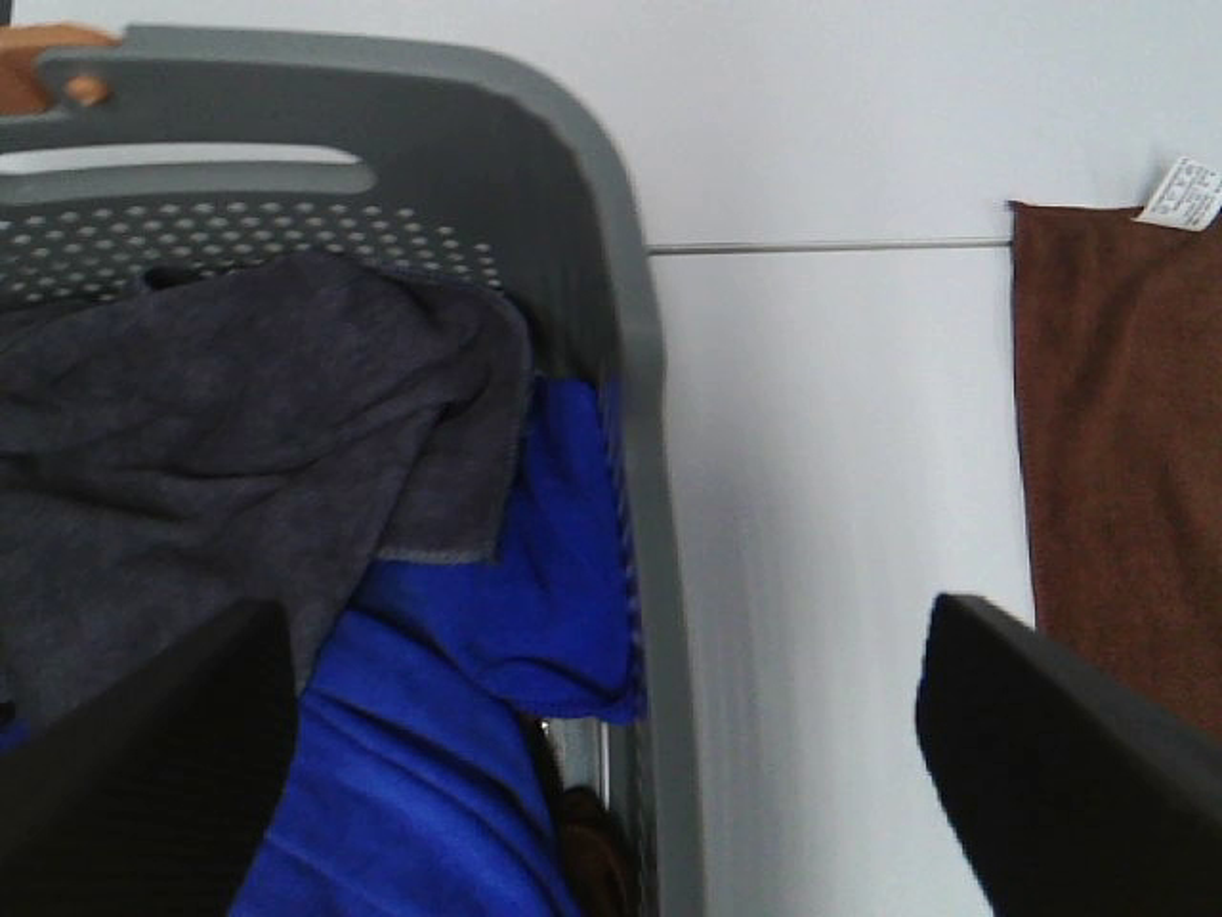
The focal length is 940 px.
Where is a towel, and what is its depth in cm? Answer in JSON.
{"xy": [218, 440], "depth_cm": 33.8}
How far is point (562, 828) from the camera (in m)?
0.34
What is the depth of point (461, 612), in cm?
33.8
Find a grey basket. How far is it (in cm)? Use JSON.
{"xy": [485, 180], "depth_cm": 29.4}
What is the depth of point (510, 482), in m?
0.34
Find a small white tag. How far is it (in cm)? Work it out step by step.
Position in the image: (1186, 201)
Edges: (1168, 226), (1209, 169)
Apparent size = √((1209 − 1168)² + (226 − 169)²) = 70 px
Physical size ≈ 3.2 cm
Depth = focal length × physical size ÷ apparent size = 940 × 3.2 ÷ 70 = 43.0 cm
